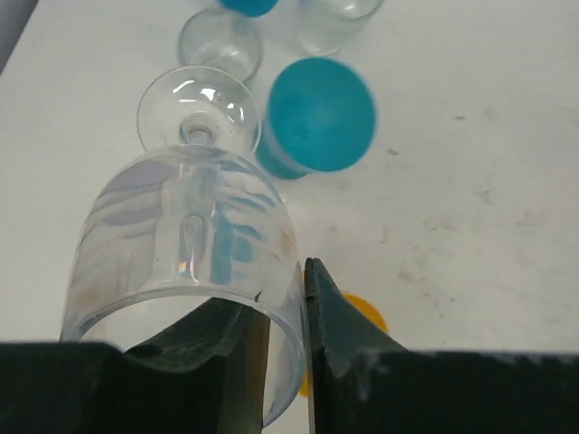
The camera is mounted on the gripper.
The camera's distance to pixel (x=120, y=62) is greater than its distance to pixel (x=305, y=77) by 0.133 metres.
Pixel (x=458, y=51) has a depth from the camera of 0.523 metres.
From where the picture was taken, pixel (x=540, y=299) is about 0.544 metres away.
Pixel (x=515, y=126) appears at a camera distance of 0.535 metres.
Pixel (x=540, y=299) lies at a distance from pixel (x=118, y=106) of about 0.529 metres.
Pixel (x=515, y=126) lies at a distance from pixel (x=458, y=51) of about 0.113 metres.
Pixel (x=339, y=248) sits 0.504 metres from the camera.
